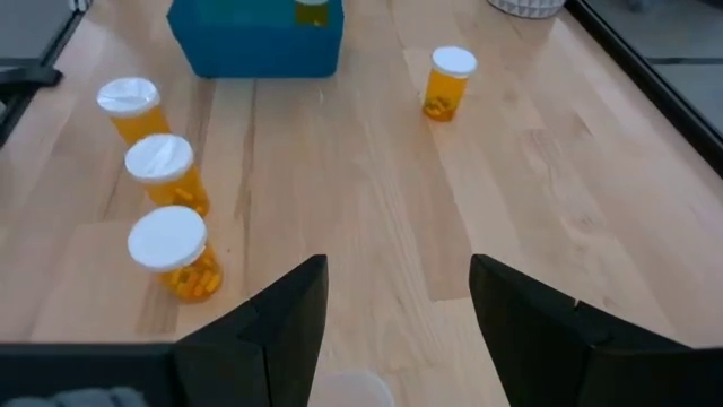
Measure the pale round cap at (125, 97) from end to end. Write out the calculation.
Physical span ≈ 4.7 cm
Edges: (97, 97), (158, 97)
Span in the image = 158 - 97 = 61 px
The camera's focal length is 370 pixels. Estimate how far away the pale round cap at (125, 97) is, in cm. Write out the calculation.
Distance = focal length * physical span / span in the image = 370 * 4.7 / 61 = 28.5 cm
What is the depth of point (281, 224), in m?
0.314
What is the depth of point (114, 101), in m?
0.294
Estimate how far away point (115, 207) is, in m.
0.312
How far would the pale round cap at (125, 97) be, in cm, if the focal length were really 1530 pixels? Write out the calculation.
Distance = focal length * physical span / span in the image = 1530 * 4.7 / 61 = 117.9 cm
